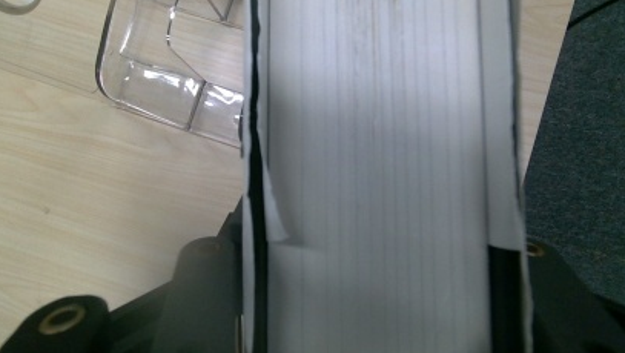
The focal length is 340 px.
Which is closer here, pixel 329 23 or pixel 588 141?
pixel 329 23

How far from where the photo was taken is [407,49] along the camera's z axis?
6.8 centimetres

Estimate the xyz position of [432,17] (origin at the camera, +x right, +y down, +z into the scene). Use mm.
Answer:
(25, -33, 68)

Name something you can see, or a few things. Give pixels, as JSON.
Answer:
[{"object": "clear rack", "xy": [166, 74]}]

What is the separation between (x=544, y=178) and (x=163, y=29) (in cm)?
102.2

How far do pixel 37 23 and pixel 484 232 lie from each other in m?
0.402

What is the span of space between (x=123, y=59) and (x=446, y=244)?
327mm

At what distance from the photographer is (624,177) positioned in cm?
91.2

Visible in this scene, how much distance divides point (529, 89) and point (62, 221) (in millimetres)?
426

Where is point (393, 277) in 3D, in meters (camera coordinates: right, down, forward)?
(0.017, 0.021, 0.068)

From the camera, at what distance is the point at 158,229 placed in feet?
0.976

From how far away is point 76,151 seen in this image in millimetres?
303

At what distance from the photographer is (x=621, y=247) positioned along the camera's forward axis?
0.914m

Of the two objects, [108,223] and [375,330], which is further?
[108,223]

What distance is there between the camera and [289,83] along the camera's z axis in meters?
0.070

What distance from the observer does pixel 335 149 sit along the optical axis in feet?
0.227

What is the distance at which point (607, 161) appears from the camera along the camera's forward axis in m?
0.915
